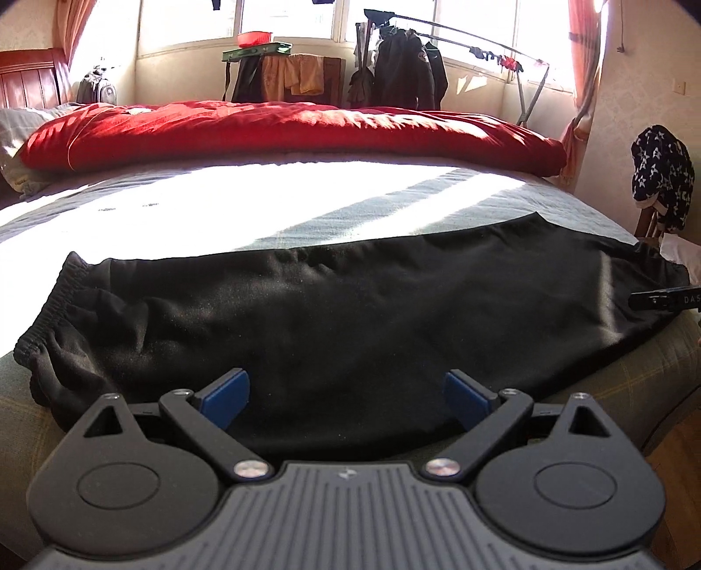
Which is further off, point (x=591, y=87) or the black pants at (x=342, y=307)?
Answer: point (x=591, y=87)
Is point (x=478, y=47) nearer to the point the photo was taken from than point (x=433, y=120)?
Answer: No
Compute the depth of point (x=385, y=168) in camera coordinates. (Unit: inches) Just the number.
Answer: 26.9
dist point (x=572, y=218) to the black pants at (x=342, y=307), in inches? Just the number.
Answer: 25.1
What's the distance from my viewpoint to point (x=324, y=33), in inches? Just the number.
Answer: 75.2
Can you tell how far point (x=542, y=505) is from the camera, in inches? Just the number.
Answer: 1.7
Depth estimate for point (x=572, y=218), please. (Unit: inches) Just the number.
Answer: 23.4
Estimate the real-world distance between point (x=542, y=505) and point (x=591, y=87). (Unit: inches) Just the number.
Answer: 95.7
